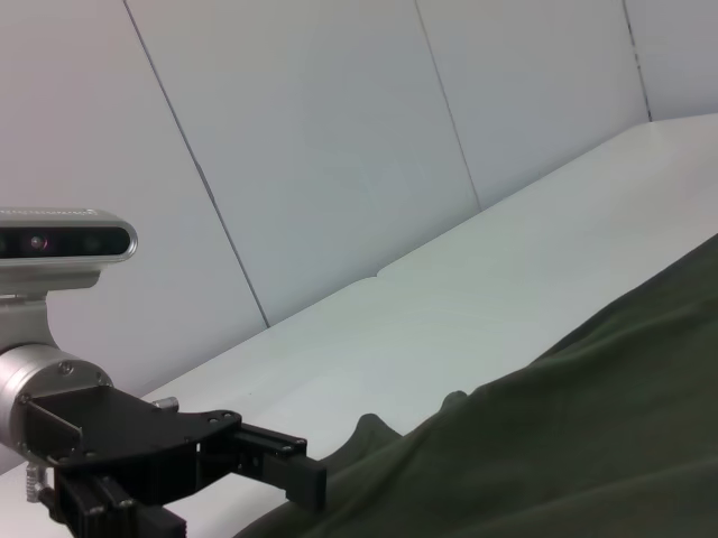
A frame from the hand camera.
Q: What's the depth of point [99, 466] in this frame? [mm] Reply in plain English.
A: The camera sees point [99, 466] at a depth of 280 millimetres.
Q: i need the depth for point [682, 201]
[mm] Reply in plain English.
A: Point [682, 201] appears at a camera distance of 764 millimetres.
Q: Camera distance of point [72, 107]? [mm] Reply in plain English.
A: The depth of point [72, 107] is 773 millimetres.
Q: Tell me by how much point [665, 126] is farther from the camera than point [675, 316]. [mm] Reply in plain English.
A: The depth gap between point [675, 316] and the farther point [665, 126] is 575 millimetres.
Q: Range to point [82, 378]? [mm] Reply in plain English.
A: Point [82, 378] appears at a camera distance of 368 millimetres.
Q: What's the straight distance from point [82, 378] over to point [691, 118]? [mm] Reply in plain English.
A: Point [691, 118] lies at a distance from point [82, 378] of about 1031 millimetres.
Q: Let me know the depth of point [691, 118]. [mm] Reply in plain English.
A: The camera sees point [691, 118] at a depth of 1091 millimetres.
